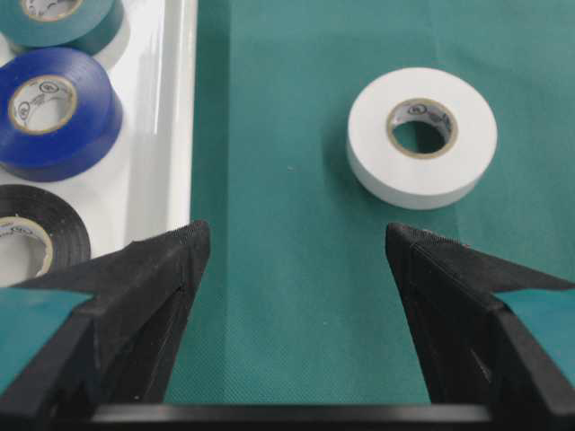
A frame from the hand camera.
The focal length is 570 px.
Question: What's nearer the camera in this picture, the spot at pixel <168, 295> or the spot at pixel <404, 109>?
Answer: The spot at pixel <168, 295>.

Question: what is distance of the spot at pixel <340, 209> to the camera
Answer in cm. Round it. Write numbers in words.
Answer: Thirty centimetres.

Question: Say the depth of the spot at pixel <207, 189>. Answer in cm. Round it. Write numbers in words.
Answer: Thirty centimetres.

Question: Estimate how far the spot at pixel <255, 48> lies from the spot at pixel <54, 199> in the physical scene. Answer in cm. Round it. Write numbers in words.
Answer: Fifteen centimetres.

